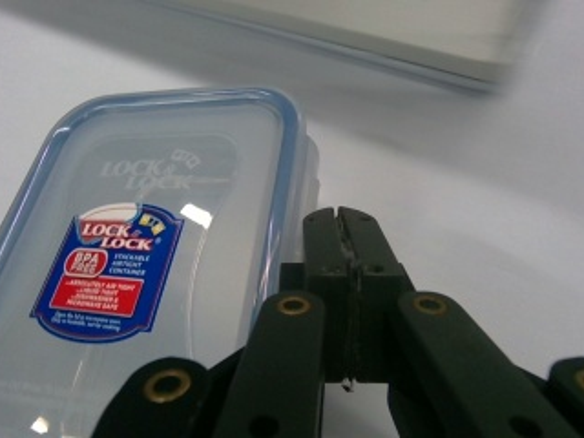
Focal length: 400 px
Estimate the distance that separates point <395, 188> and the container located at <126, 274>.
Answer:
10.8 centimeters
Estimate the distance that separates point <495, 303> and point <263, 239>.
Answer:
7.9 centimeters
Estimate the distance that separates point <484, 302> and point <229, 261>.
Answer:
8.6 centimeters
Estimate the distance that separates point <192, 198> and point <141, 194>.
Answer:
2.5 centimeters
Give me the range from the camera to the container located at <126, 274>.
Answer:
15.0 centimeters
